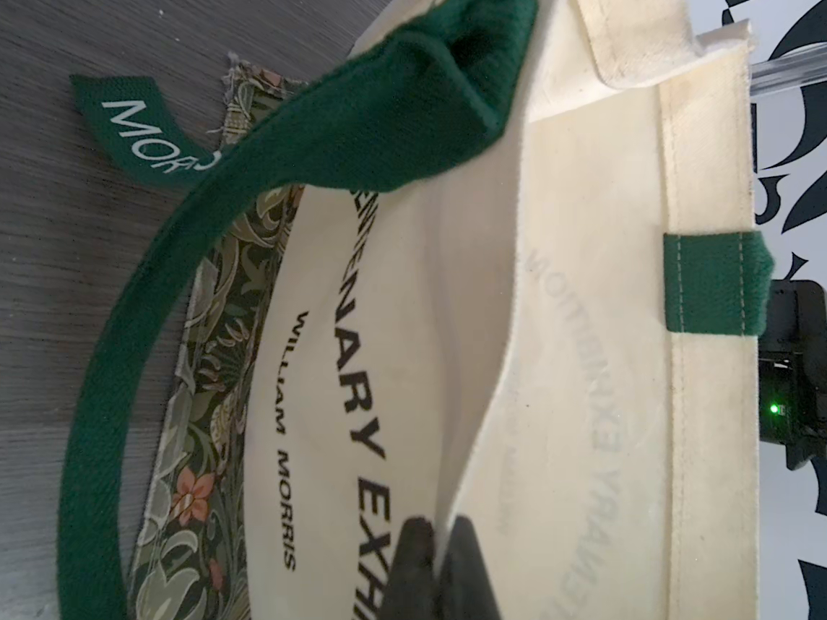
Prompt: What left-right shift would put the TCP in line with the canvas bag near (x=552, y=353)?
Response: Right: 6.1 cm.

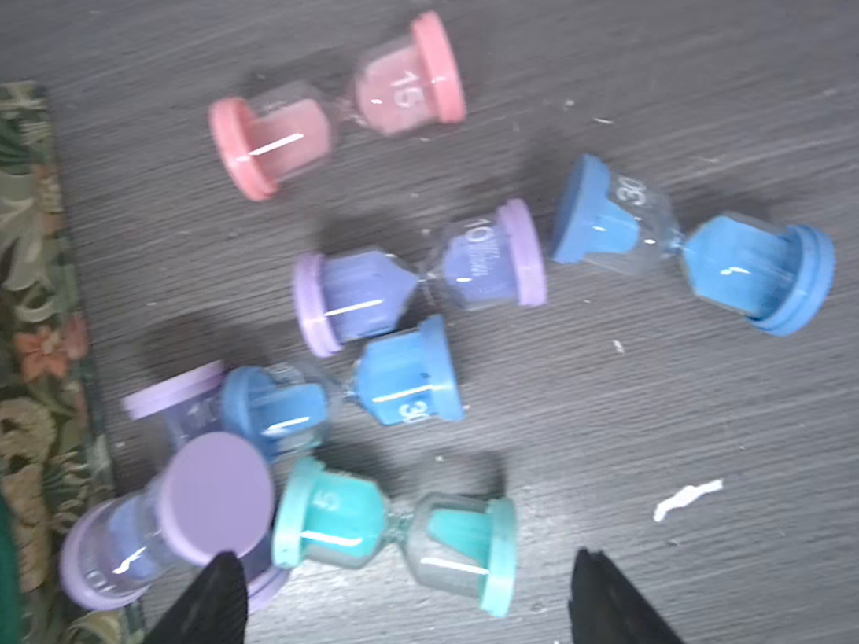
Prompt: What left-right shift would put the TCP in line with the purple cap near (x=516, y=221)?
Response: Right: 3.4 cm.

